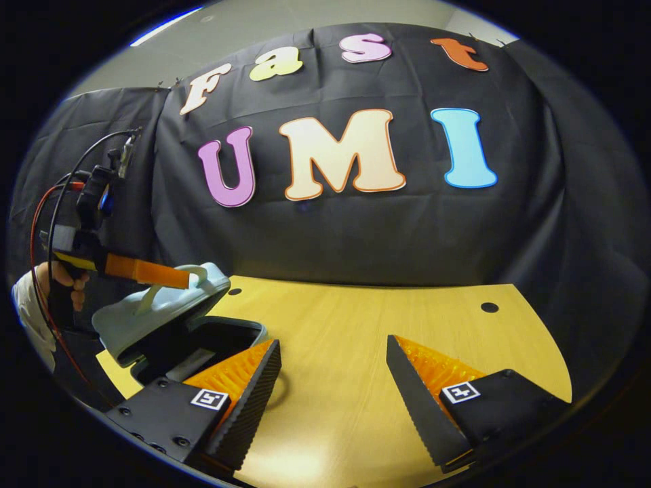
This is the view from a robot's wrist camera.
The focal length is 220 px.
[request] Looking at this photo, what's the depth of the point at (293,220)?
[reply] 72 centimetres
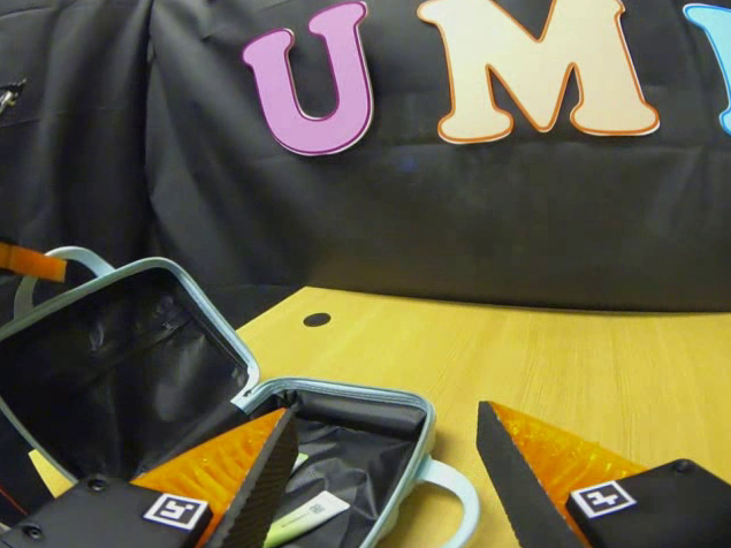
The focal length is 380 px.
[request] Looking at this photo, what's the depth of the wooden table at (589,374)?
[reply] 45 centimetres
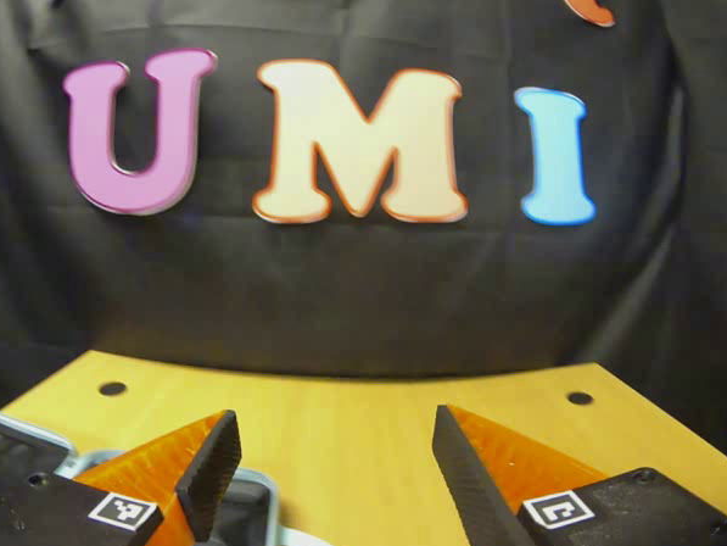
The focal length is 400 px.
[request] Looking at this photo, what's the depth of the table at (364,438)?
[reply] 53 centimetres
